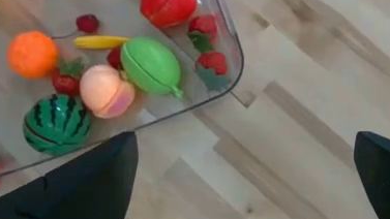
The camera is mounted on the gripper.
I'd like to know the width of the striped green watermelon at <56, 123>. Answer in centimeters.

Close to 6.3 cm.

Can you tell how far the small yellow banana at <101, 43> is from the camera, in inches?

It's roughly 13.9 in from the lens.

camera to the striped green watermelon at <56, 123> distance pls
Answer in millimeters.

324 mm, roughly.

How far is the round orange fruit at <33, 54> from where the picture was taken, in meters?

About 0.354 m.

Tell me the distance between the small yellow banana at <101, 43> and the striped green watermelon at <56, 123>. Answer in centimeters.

It's about 9.3 cm.

